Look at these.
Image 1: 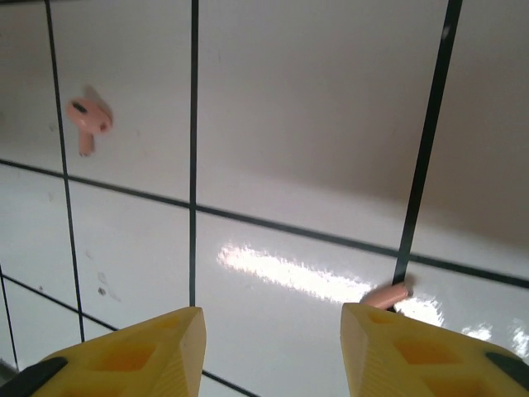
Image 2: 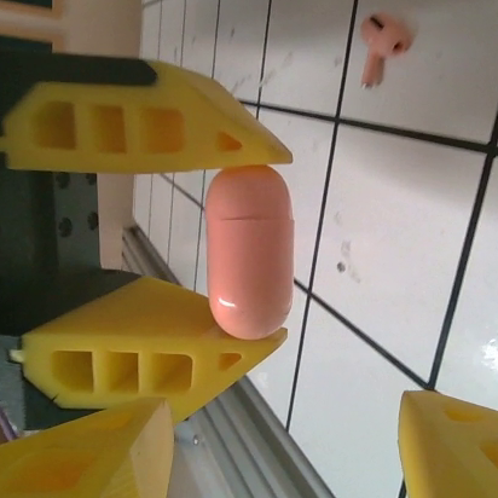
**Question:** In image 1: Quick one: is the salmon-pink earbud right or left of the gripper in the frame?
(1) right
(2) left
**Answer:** (2)

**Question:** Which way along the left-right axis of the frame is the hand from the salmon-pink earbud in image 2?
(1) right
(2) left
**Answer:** (2)

